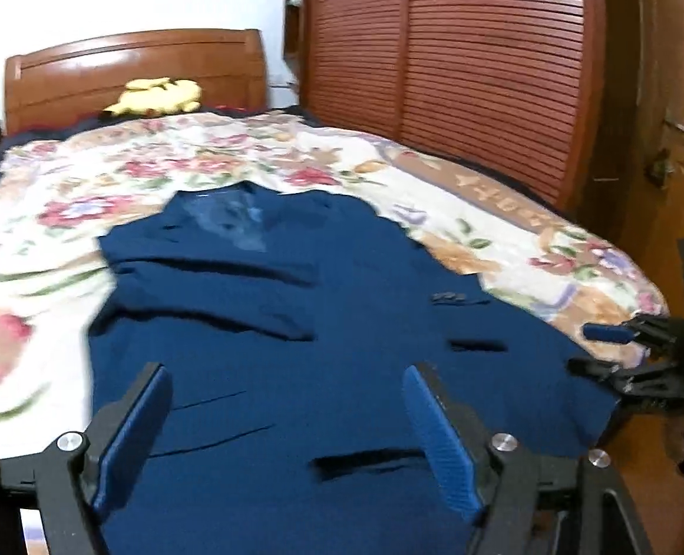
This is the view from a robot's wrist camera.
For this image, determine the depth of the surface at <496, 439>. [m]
0.074 m.

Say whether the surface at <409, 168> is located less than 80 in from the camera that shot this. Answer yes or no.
Yes.

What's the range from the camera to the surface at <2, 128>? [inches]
42.0 in.

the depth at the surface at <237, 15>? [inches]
61.3 in.

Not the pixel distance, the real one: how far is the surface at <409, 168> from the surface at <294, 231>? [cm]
43.3 cm.

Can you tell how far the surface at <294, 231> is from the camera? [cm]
54.0 cm.

